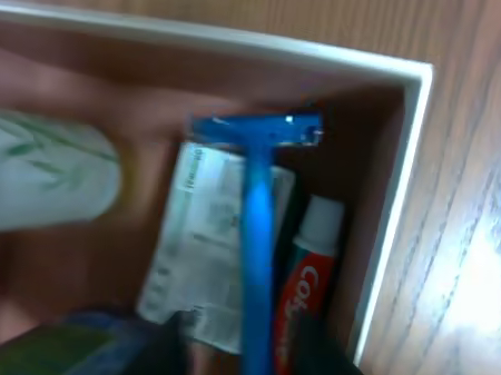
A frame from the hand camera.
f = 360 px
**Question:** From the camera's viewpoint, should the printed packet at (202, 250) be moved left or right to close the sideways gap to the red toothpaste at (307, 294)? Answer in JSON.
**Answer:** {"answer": "right"}

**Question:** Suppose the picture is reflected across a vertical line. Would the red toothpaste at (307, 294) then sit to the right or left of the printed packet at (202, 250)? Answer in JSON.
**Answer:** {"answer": "left"}

